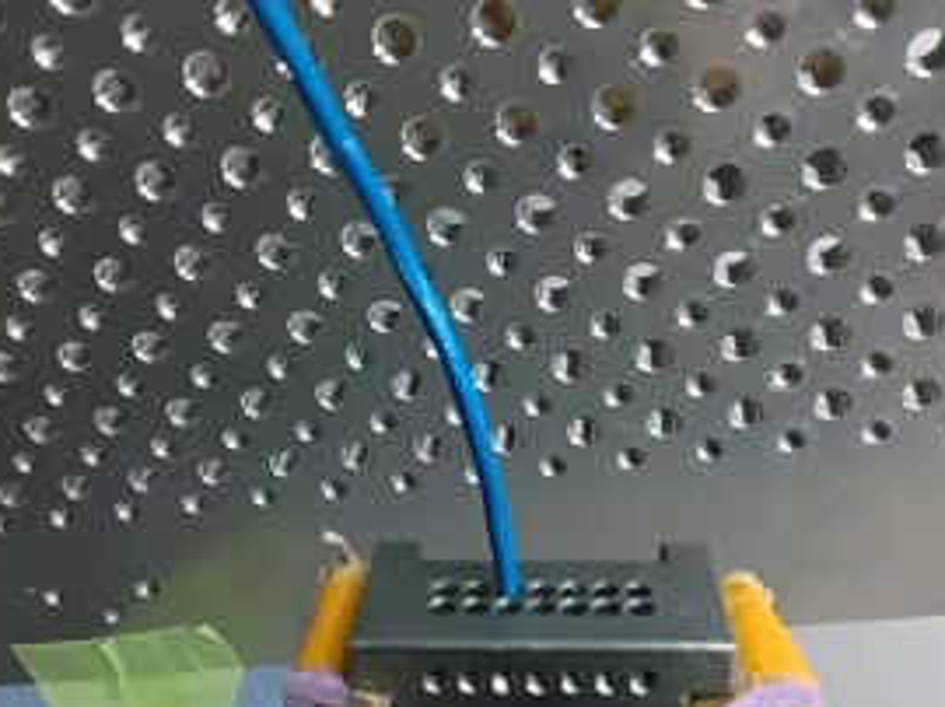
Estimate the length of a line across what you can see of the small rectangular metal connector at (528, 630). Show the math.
Actual span ≈ 4.3 cm
Opposite edges: (358, 628), (729, 633)
Span in pixels = √((729 − 358)² + (633 − 628)²) = 371 px
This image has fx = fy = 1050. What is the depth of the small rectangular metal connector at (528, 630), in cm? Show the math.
Depth = focal length × actual span / span in pixels = 1050 × 4.3 / 371 = 12.2 cm
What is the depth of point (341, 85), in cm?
21.3
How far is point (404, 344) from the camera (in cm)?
25.1
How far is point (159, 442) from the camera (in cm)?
27.8
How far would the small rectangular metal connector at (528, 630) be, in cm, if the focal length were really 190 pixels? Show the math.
Depth = focal length × actual span / span in pixels = 190 × 4.3 / 371 = 2.2 cm
